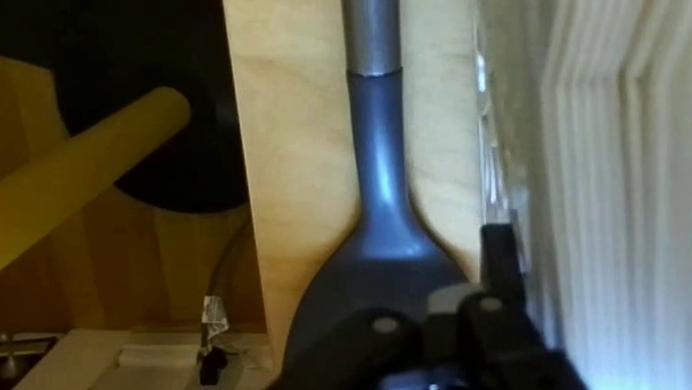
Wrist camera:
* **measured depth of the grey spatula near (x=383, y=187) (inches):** 10
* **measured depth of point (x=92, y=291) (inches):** 49
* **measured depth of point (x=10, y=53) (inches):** 44
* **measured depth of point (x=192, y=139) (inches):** 41
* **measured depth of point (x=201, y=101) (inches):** 40
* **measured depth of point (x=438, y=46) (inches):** 10
